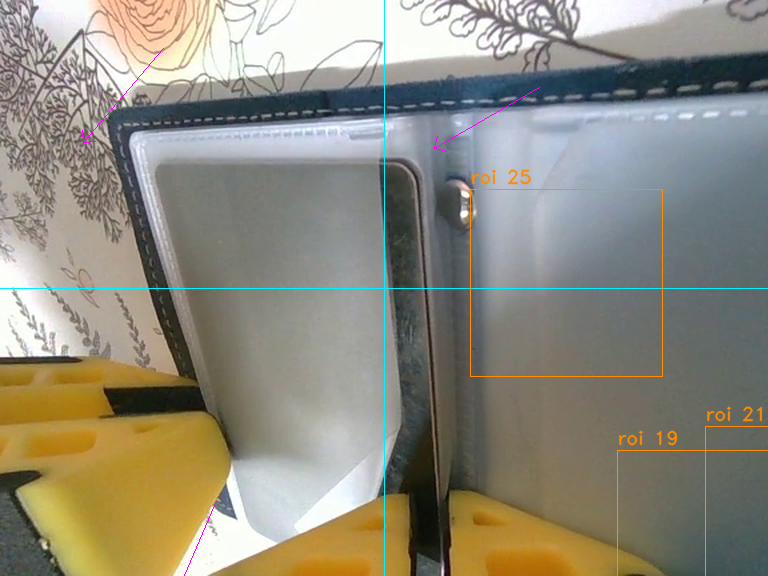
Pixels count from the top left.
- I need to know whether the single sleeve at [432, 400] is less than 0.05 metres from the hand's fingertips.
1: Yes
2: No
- 1
